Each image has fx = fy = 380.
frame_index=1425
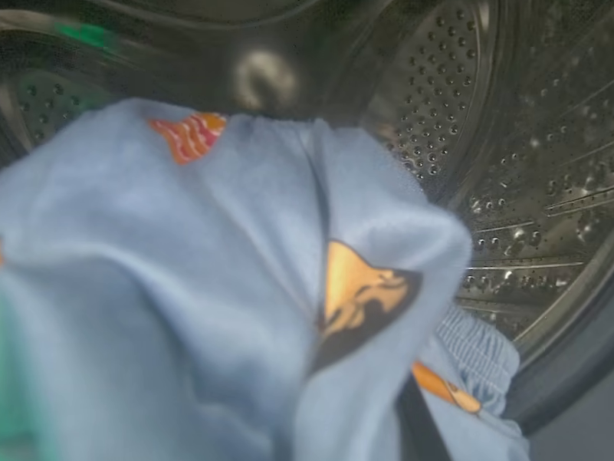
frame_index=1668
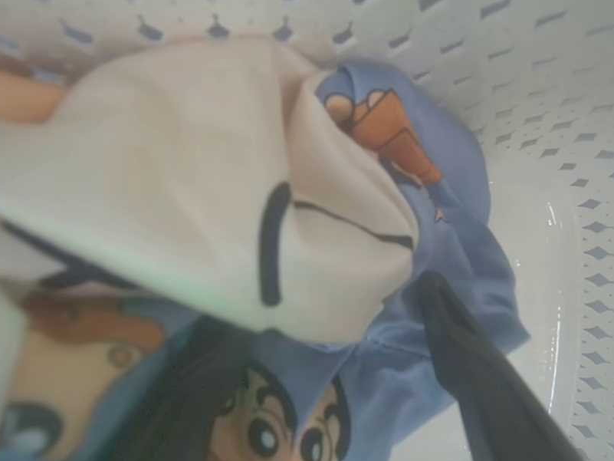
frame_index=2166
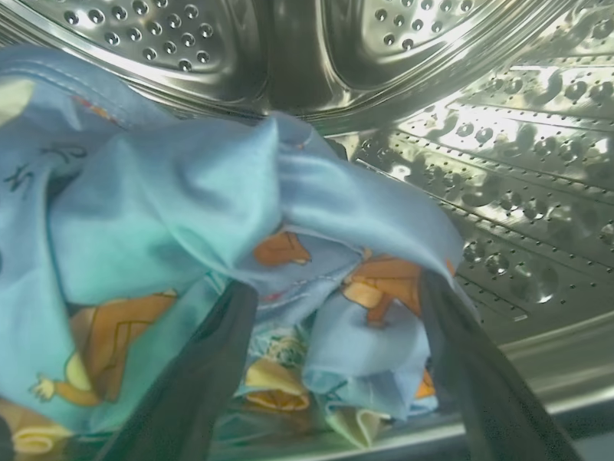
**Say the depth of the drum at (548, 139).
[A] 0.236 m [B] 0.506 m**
A

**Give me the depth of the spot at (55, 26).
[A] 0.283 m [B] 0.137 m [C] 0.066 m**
A

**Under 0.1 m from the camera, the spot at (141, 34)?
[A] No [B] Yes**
A

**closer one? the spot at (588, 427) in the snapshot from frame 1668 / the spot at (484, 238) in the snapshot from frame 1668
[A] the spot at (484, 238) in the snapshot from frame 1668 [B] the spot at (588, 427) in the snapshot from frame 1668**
A

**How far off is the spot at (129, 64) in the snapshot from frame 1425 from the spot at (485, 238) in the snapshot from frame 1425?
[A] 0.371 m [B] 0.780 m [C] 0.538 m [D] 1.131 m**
A

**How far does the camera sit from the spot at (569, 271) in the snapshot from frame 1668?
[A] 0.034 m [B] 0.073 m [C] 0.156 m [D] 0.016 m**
C

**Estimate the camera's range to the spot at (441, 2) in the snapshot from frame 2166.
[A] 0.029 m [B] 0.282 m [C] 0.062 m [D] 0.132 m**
B

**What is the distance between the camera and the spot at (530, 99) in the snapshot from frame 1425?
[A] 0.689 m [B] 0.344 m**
B

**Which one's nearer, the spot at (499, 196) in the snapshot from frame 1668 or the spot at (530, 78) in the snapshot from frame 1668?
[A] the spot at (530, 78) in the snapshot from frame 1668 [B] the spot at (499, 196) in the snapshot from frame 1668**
A

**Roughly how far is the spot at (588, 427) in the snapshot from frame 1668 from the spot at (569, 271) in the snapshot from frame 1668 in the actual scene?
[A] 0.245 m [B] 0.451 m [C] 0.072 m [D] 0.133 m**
C

